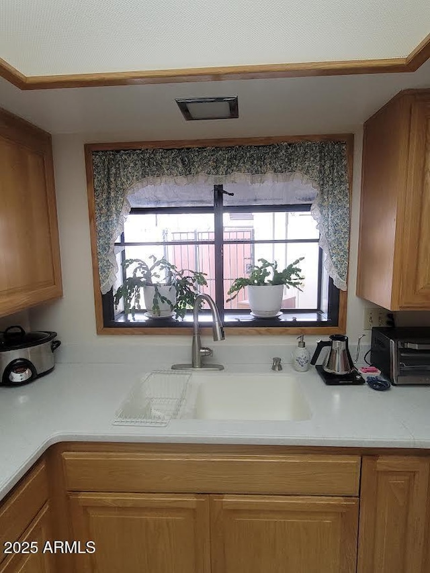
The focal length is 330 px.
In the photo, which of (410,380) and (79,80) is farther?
(410,380)

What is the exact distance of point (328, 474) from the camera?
1149 millimetres

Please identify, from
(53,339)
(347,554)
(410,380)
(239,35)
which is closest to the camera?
(239,35)

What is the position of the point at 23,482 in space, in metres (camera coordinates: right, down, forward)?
(-0.61, 0.63, 1.05)

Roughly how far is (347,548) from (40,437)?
3.80 ft

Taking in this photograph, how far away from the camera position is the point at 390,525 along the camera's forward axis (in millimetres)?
1160

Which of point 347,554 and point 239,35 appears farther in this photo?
point 347,554

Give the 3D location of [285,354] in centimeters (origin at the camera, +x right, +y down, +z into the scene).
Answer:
(38, 37, 177)

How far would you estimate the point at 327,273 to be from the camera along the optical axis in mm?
1742

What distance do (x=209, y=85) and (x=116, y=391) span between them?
1.29 metres

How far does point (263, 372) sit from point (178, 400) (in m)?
0.46

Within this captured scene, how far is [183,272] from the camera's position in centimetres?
181

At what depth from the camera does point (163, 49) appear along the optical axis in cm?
99

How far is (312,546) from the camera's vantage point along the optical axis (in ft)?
3.91

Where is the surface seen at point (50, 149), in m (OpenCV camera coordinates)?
(-0.84, -0.70, 1.69)

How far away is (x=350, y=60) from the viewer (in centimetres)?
100

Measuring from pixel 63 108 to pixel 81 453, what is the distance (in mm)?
1342

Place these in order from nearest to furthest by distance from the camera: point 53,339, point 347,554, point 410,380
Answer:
point 347,554, point 410,380, point 53,339

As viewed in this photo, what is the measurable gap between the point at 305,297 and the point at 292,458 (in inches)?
40.3

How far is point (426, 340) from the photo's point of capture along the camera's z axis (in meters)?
1.45

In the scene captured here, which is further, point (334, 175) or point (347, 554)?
point (334, 175)

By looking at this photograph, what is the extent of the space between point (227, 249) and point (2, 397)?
130 cm

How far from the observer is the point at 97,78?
3.43 ft
